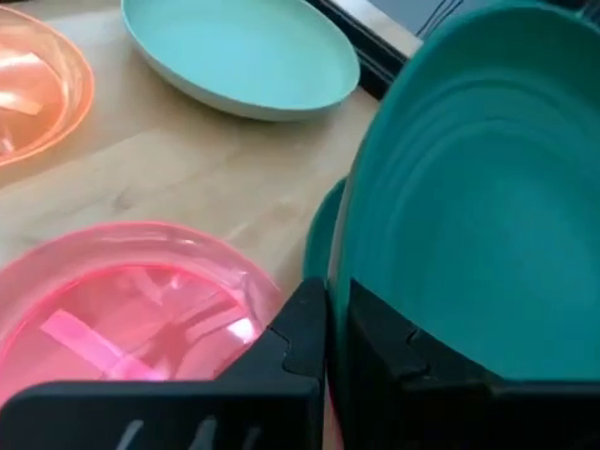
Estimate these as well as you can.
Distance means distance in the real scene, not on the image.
As the crow flies, the point at column 41, row 165 to the point at column 176, row 206 is 3.1 inches.
Out of the point at column 241, row 259 and the point at column 551, row 114, closest to the camera is the point at column 551, row 114.
Measured from the camera, the point at column 226, row 203 is 10.2 inches away.
The z-distance from the camera to the point at column 176, row 206 is 9.6 inches.
The estimated depth of the point at column 275, row 200 from the camera is 10.9 inches.
Measured from the camera, the point at column 26, row 116 is 9.5 inches away.
